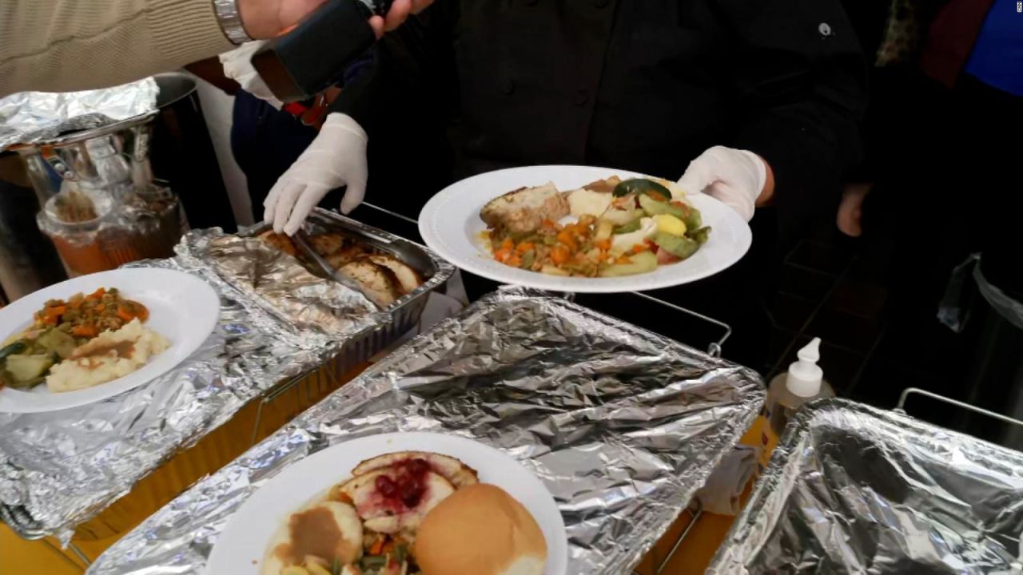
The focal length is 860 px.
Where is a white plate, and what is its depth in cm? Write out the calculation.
Location: (340, 463)
Edges: (236, 513), (537, 479)
Apparent span = √((537 - 236)² + (513 - 479)²) = 303 px
Actual span ≈ 21.7 cm
Depth = focal length · actual span / apparent span = 860 · 21.7 / 303 = 61.6 cm
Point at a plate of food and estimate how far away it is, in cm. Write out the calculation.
Location: (396, 516)
Edges: (224, 528), (555, 506)
Apparent span = √((555 - 224)² + (528 - 506)²) = 332 px
Actual span ≈ 22.6 cm
Depth = focal length · actual span / apparent span = 860 · 22.6 / 332 = 58.5 cm
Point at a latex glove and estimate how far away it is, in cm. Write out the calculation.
Location: (320, 174)
Edges: (273, 230), (362, 130)
Apparent span = √((362 - 273)² + (230 - 130)²) = 134 px
Actual span ≈ 15.7 cm
Depth = focal length · actual span / apparent span = 860 · 15.7 / 134 = 100.8 cm
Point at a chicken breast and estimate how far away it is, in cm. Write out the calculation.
Location: (434, 461)
Edges: (356, 465), (475, 472)
Apparent span = √((475 - 356)² + (472 - 465)²) = 119 px
Actual span ≈ 8.7 cm
Depth = focal length · actual span / apparent span = 860 · 8.7 / 119 = 62.9 cm
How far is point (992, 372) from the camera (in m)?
1.179
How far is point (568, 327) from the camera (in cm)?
84.8
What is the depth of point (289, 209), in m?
0.981
